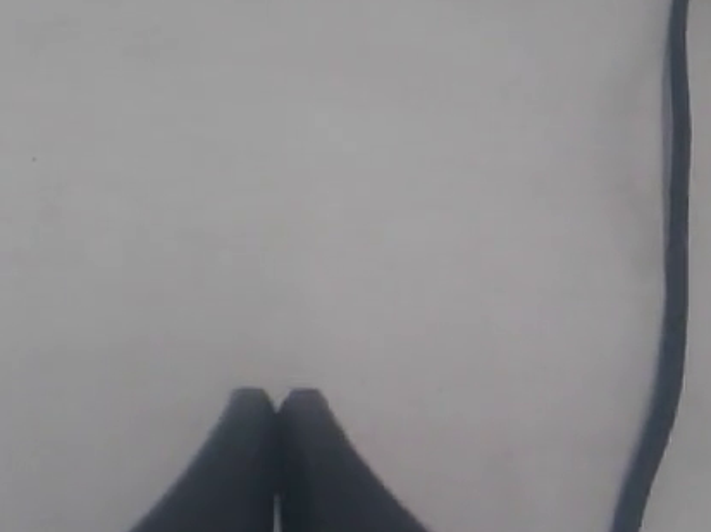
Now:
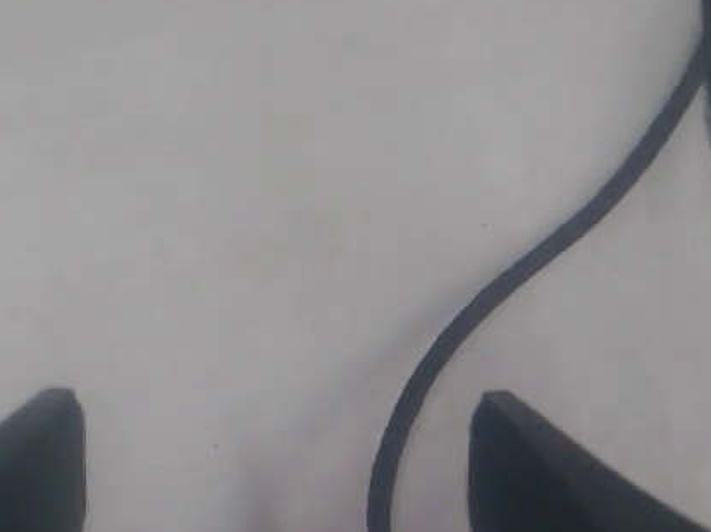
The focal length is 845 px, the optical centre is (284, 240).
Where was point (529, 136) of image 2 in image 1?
[547, 52]
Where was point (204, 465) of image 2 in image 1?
[248, 184]
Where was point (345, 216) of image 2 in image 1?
[398, 58]
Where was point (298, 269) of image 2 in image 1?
[354, 81]
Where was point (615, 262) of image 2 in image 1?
[600, 144]
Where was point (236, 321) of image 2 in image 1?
[296, 98]
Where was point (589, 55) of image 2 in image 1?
[598, 19]
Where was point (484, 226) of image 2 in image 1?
[505, 96]
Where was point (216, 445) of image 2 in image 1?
[262, 173]
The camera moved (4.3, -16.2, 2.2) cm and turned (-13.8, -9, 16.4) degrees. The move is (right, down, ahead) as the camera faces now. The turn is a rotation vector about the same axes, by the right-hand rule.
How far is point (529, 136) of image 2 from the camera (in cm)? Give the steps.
Match in image 1: (547, 52)
Lens distortion: small
With the camera's turn undone = (547, 52) rotated by (13.8, 9, -16.4) degrees = (628, -299)
Parallax in y = -299 - 136 = -435 px
Pixels from centre = -299 - 240 = -539 px
Depth = (focal length * move down - pixels from centre * move ahead) / parallax = (845 * (-16.2) - (-539) * 2.2) / (-435) = (-13689 - (-1185.8)) / (-435) = -12503.2 / (-435) = 28.7 cm
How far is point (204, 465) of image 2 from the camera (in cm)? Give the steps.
Match in image 1: (248, 184)
Lens distortion: small
With the camera's turn undone = (248, 184) rotated by (13.8, 9, -16.4) degrees = (336, -32)
Parallax in y = -32 - 465 = -497 px
Pixels from centre = -32 - 240 = -272 px
Depth = (focal length * move down - pixels from centre * move ahead) / parallax = (845 * (-16.2) - (-272) * 2.2) / (-497) = (-13689 - (-598.4)) / (-497) = -13090.6 / (-497) = 26.3 cm
